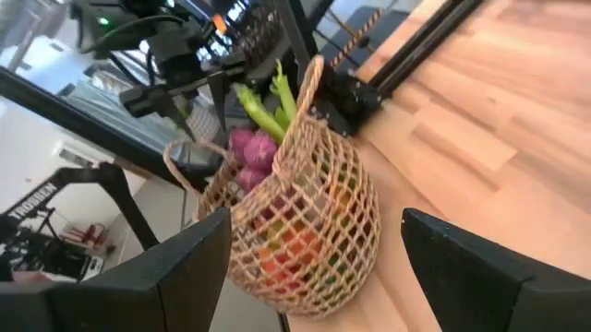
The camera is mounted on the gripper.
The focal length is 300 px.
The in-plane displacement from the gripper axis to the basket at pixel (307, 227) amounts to 8mm right and 162mm down.
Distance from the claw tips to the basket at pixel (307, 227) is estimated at 304mm.
